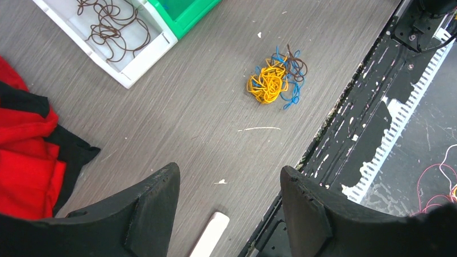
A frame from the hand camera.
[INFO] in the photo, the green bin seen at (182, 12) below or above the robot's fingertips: above
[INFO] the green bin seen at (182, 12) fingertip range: 34.7 centimetres
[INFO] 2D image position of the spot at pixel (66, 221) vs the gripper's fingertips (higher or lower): lower
